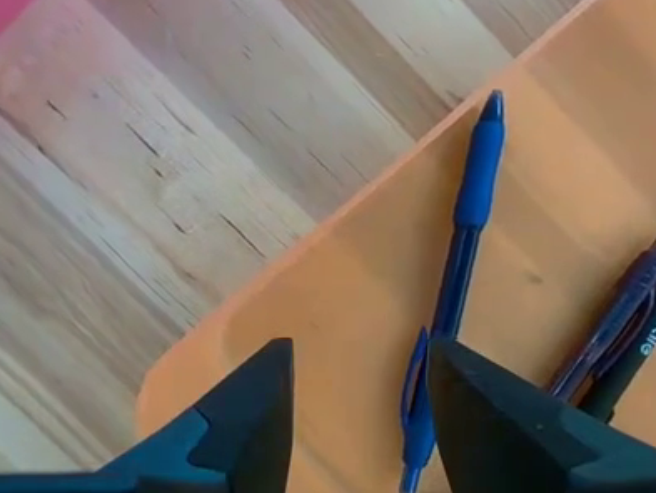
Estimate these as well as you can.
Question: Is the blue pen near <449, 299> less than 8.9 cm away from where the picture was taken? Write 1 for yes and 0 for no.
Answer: 0

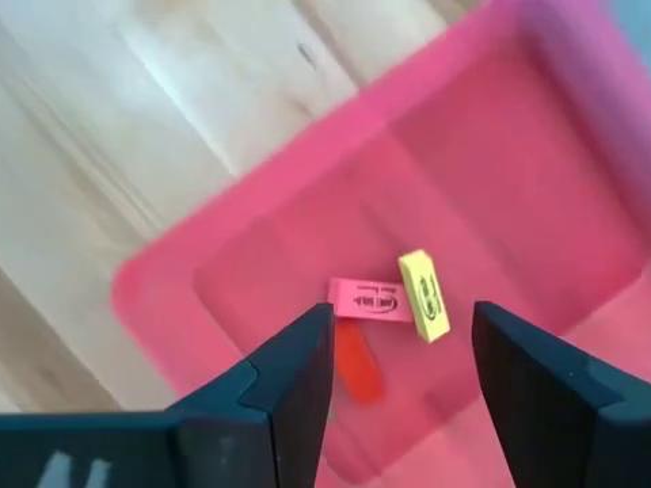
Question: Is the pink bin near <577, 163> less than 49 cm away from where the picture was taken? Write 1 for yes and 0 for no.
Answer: 1

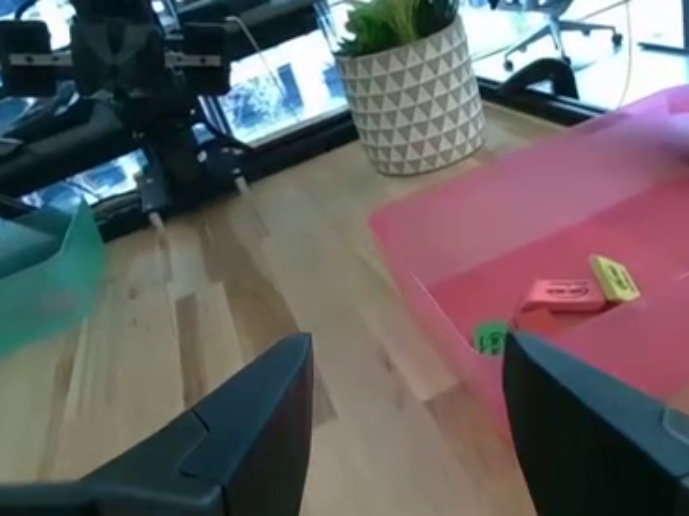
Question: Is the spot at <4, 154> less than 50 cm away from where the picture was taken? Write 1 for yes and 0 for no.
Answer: 0

